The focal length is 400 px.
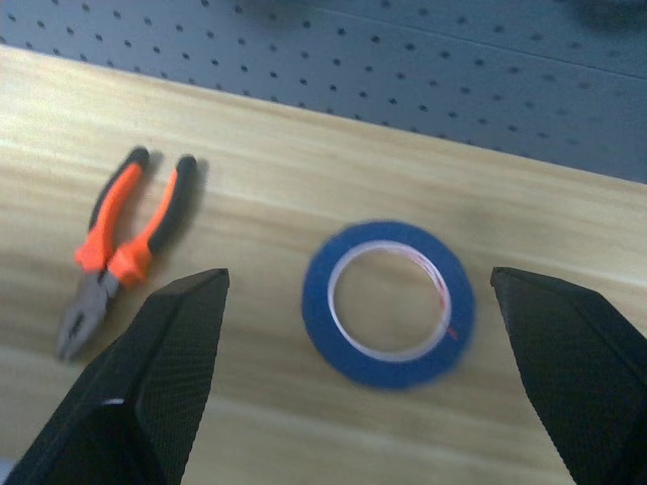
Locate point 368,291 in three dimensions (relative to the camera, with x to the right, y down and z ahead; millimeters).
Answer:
(31, 31, 252)

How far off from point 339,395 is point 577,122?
25.2cm

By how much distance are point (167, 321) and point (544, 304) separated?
0.074m

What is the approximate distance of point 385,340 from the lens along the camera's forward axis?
240 millimetres

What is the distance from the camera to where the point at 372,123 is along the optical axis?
12.85 inches

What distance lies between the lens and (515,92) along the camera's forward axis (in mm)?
273

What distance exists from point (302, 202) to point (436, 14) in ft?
0.479

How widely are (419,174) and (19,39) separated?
0.342m

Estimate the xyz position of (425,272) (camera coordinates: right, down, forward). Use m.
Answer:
(0.069, 0.020, 0.260)

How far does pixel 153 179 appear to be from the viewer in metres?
0.288

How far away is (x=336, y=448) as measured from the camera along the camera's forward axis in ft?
0.705

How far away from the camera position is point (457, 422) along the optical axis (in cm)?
22.1

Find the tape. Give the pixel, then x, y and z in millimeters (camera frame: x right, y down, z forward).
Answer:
[389,301], at (44, 38, 250)

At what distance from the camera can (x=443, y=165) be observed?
12.35 inches

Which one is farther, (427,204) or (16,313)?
(427,204)

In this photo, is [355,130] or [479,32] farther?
[355,130]

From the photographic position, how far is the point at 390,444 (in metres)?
0.216

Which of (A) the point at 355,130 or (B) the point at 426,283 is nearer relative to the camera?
(B) the point at 426,283
